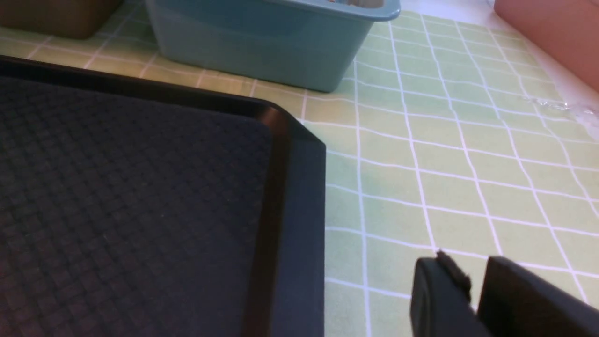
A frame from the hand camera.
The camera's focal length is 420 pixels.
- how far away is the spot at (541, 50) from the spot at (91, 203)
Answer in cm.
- 55.1 centimetres.
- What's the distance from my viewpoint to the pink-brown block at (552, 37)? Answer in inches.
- 20.8 inches.
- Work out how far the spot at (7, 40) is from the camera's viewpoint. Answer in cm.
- 34.5 centimetres.
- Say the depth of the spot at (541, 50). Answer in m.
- 0.544 metres.
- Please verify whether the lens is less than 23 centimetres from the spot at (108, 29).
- No.
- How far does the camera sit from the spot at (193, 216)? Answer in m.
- 0.252 metres.
